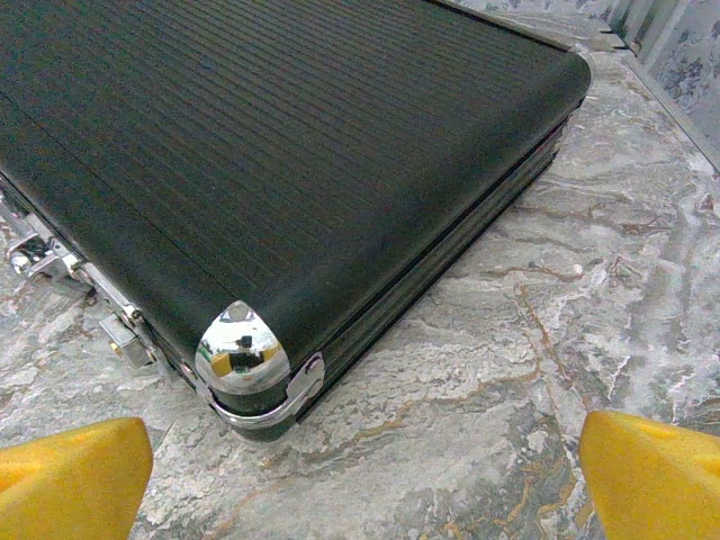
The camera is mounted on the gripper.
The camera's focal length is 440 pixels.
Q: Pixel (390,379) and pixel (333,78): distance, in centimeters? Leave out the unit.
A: 11.5
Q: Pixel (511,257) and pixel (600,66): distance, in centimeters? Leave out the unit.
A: 21.2
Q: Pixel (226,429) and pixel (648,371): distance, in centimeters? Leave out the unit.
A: 16.0
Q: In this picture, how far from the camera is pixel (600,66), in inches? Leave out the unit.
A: 12.5
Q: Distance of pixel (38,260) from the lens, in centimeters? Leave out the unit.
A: 14.4
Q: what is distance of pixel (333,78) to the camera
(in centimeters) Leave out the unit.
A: 16.6
